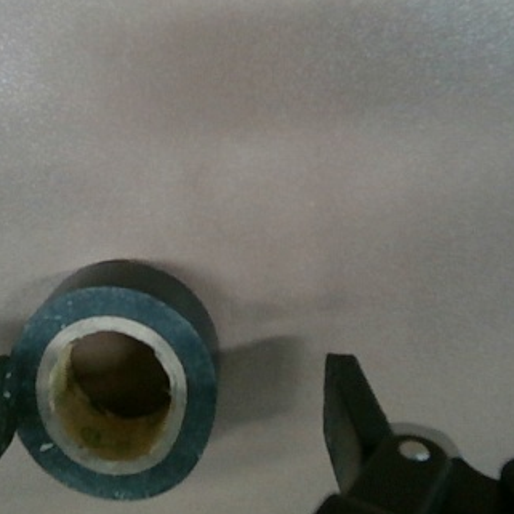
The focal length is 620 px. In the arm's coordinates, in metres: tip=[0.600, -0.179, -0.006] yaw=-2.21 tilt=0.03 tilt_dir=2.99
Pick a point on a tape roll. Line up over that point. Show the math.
Tape roll: pixel (119, 381)
Spot straight below the gripper: (167, 401)
Gap right in the image: about -0.012 m
Gap up in the image: about 0.007 m
Image right, in the arm's axes = (cos(yaw), sin(yaw)) = (cos(-2.21), sin(-2.21)) = (-0.597, -0.803)
Image up, in the arm's axes = (-sin(yaw), cos(yaw)) = (0.803, -0.597)
Move = gap right * image right + gap up * image up = -0.012 * (-0.597, -0.803) + 0.007 * (0.803, -0.597) = (0.013, 0.005) m
Goal = tip + move = (0.600, -0.179) + (0.013, 0.005) = (0.613, -0.174) m
Length of the move = sqrt(0.013^2 + 0.005^2) = 0.014 m
Lined up already (within 0.02 m)? 0.014 < 0.02, so yes
